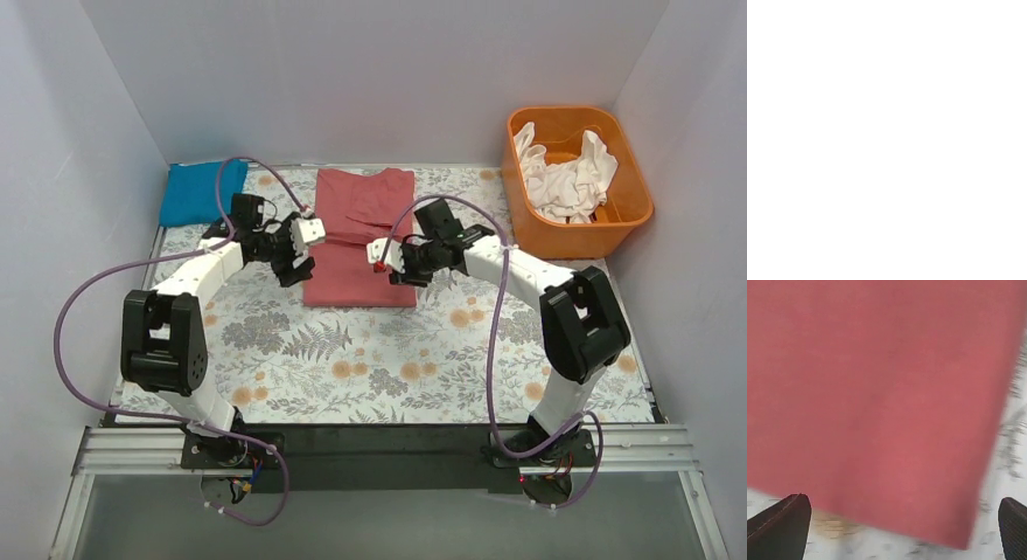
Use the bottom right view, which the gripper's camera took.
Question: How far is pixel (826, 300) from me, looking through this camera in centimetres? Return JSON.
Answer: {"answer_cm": 20.9}

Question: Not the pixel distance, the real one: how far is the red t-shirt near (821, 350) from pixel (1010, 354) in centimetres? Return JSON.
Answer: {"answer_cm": 9.3}

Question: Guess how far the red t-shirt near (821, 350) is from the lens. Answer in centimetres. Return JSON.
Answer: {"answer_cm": 20.9}

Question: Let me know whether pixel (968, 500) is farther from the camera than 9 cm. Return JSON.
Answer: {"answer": true}

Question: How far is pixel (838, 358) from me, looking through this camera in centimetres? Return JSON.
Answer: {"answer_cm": 20.8}

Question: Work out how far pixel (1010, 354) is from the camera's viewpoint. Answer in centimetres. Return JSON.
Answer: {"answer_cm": 18.8}

